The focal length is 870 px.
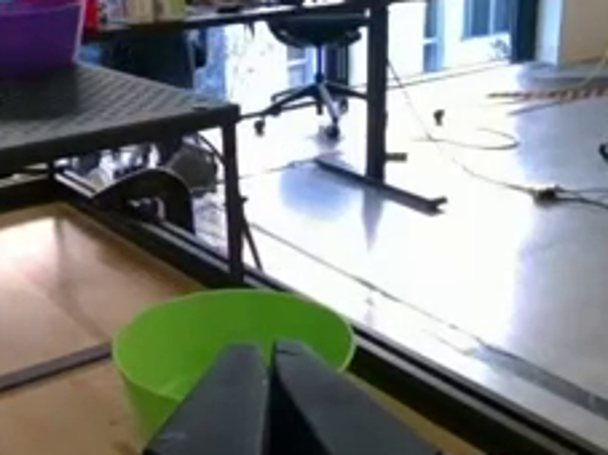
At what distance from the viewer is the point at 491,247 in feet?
10.16

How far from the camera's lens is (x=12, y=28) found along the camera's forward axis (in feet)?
2.11

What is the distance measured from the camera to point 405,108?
4.86m

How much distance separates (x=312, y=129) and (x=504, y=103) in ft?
4.14

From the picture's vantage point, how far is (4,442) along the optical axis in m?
0.42

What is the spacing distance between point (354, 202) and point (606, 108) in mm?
1959

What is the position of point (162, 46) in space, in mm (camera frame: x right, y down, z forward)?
(-430, -540, 2566)

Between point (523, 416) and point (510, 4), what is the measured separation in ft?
17.50

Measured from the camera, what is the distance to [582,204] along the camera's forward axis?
11.468 feet

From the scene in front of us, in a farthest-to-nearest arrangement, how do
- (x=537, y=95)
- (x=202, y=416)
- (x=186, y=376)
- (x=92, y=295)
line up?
1. (x=537, y=95)
2. (x=92, y=295)
3. (x=186, y=376)
4. (x=202, y=416)

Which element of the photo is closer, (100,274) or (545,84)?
(100,274)

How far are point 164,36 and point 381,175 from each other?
148.7cm

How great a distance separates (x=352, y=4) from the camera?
318.8cm

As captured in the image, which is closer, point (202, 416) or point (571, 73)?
point (202, 416)

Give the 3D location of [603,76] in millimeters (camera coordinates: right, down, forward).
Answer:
(1746, -897, 5414)

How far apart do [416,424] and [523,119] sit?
14.401 ft

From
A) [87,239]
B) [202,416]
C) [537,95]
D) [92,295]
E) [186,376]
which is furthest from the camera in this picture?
[537,95]

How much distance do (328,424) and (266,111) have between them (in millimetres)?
4098

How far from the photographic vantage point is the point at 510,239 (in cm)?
317.4

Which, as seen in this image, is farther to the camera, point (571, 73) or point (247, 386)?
point (571, 73)

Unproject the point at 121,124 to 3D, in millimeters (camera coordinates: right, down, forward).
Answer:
(-103, -58, 479)

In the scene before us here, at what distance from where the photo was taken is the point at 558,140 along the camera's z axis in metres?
4.29

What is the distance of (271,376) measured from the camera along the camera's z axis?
0.306ft
